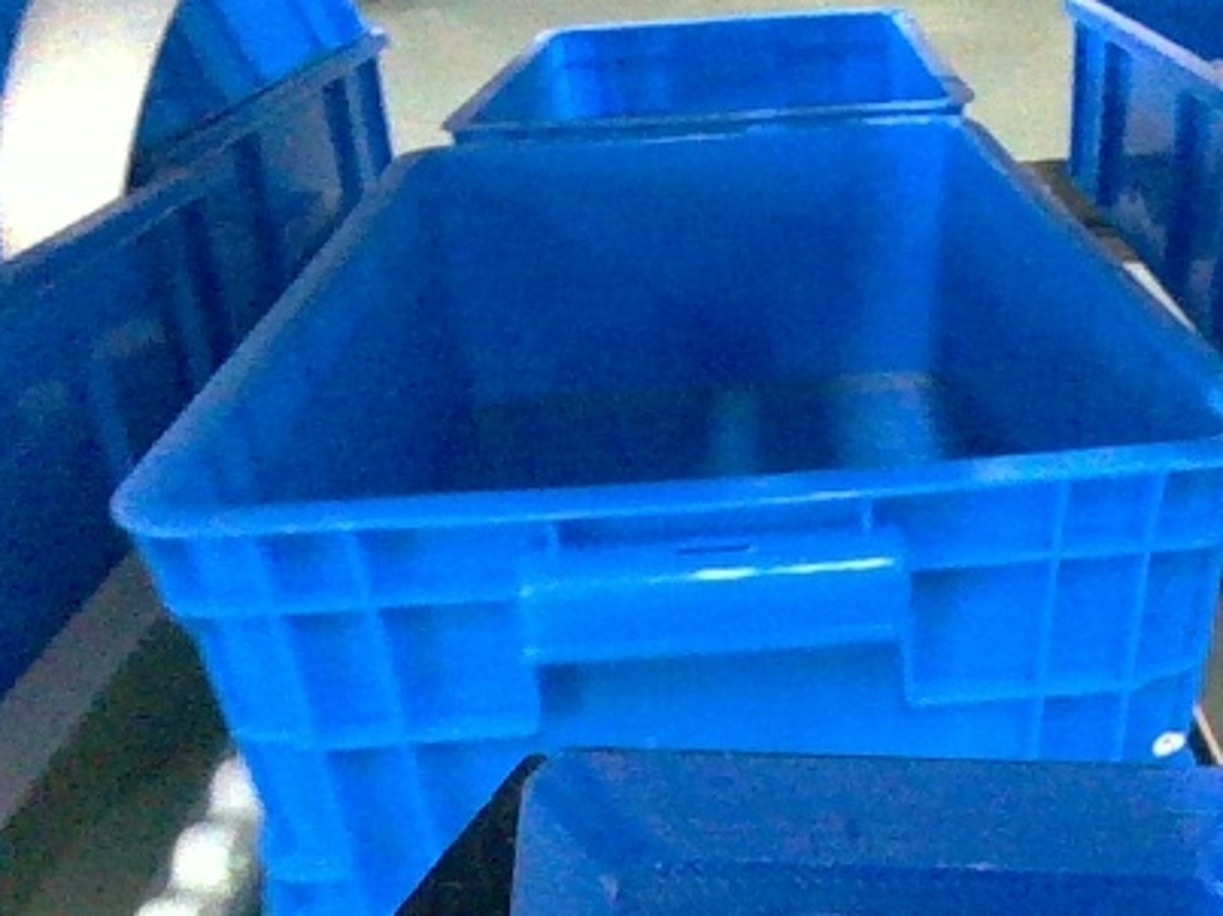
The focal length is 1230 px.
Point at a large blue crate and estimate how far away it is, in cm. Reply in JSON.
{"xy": [711, 438], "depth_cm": 70.8}
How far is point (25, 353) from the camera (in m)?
0.528
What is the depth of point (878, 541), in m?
0.324
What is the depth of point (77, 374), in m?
0.573
